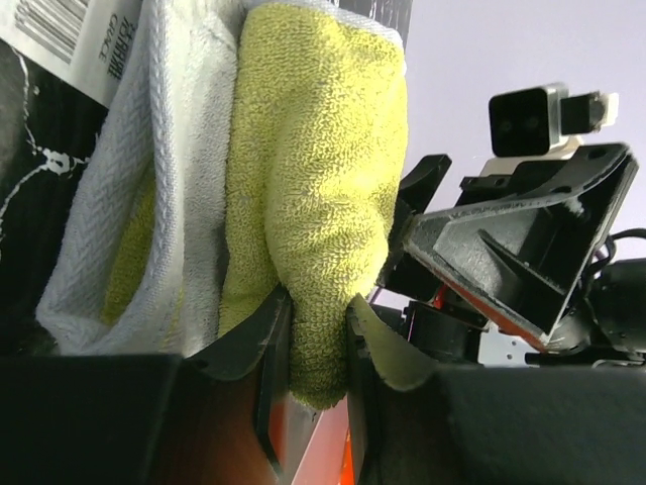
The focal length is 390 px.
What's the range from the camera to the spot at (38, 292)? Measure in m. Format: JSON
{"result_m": 0.09}
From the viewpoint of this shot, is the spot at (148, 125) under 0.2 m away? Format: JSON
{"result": true}
